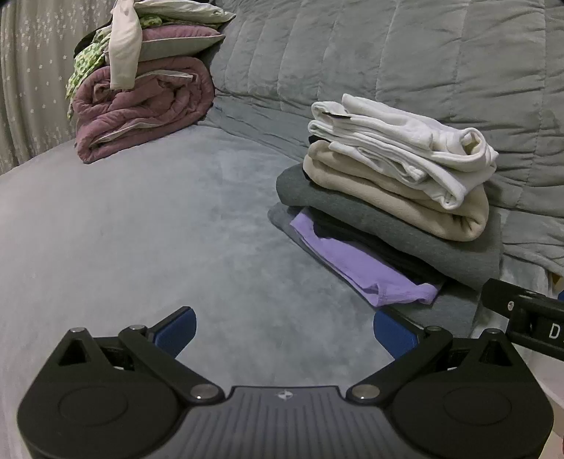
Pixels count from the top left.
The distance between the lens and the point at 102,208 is 457 millimetres.
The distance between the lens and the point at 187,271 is 317 millimetres.
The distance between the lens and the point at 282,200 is 369 millimetres.
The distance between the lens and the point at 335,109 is 251 millimetres.
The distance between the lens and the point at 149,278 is 307 millimetres.
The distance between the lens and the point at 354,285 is 276 millimetres.
